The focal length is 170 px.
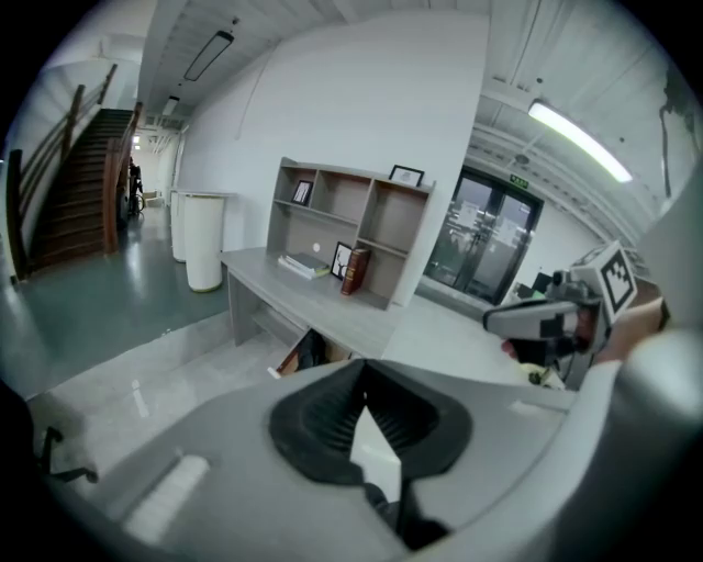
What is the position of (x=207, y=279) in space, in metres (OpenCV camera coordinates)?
(-1.227, -0.003, 1.099)

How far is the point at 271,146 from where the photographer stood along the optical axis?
1053 mm

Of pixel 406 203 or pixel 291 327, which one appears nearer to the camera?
pixel 406 203

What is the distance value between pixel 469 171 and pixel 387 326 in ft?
13.501

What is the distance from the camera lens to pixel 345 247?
0.977 metres

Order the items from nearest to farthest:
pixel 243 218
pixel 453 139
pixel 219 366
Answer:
pixel 453 139, pixel 219 366, pixel 243 218

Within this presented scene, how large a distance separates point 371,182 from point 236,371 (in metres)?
1.453

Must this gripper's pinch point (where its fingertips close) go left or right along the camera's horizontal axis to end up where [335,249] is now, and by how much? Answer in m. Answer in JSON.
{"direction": "left", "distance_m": 0.138}

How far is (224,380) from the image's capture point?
33.19 inches

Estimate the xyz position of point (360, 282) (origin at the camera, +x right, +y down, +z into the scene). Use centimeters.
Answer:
(3.0, 1.8, 99.5)

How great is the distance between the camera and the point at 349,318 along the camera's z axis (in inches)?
28.46

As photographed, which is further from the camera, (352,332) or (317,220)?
(317,220)

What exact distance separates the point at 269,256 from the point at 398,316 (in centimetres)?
90.2

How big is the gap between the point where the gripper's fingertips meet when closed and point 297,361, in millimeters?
643

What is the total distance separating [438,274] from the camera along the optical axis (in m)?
3.682

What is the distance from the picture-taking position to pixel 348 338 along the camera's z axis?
612 mm

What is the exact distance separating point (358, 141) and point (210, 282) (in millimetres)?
1529

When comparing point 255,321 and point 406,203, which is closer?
point 406,203

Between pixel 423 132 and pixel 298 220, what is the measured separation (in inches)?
37.55

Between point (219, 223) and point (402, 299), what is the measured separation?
1.508 meters

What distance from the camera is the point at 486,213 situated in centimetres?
296.7

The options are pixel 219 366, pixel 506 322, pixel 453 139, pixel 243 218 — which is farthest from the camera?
pixel 243 218

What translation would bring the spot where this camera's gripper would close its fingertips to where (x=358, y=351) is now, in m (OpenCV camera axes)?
(0.002, 0.203, 0.450)

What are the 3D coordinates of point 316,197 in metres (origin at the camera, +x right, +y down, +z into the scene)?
(-0.227, -0.483, 0.894)

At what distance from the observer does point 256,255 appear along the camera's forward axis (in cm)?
100.9

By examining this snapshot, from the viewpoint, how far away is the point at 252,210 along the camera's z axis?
128.1cm

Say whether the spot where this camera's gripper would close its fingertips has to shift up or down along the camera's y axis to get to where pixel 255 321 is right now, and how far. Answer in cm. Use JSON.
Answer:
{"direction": "down", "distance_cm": 24.7}
